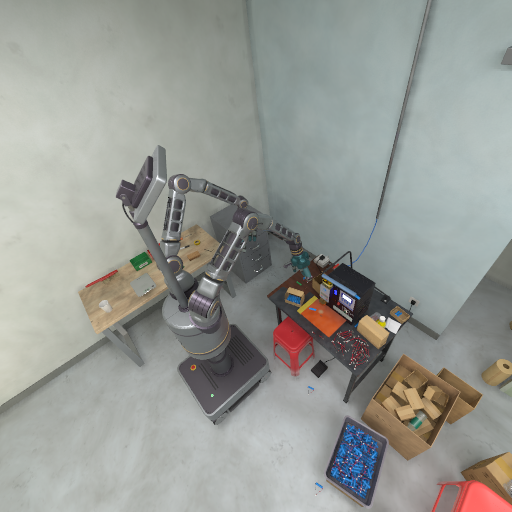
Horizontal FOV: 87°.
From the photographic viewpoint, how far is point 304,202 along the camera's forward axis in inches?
113.55

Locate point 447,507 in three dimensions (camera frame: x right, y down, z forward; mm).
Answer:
(1225, 1609, 1724)

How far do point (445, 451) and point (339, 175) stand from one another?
7.259 feet

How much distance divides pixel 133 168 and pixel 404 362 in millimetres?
2576

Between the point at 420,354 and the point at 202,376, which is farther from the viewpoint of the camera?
the point at 420,354

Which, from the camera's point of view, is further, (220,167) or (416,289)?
(220,167)

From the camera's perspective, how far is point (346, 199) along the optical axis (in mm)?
2402

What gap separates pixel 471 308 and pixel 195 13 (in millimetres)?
3471

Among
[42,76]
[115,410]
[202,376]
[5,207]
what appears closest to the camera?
[42,76]

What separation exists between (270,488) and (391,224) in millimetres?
2154

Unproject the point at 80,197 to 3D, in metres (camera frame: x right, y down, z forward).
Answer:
(-1.334, -0.445, 2.047)

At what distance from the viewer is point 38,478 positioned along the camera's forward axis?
2115 millimetres

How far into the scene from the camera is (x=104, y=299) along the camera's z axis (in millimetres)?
2285

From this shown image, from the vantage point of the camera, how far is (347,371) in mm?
2375

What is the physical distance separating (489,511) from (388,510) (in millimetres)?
606

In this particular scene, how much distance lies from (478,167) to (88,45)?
2.43 m

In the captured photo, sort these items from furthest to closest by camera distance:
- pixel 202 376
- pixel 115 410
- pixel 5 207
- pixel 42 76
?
pixel 115 410, pixel 202 376, pixel 5 207, pixel 42 76

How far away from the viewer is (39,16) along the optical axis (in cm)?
148.0

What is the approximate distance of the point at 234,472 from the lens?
198.5 centimetres

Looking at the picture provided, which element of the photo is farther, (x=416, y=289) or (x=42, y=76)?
(x=416, y=289)

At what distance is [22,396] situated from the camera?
2556mm

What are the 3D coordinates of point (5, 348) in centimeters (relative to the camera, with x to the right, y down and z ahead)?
(-208.7, 77.1, 224.5)

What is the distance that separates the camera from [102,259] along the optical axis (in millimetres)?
2403
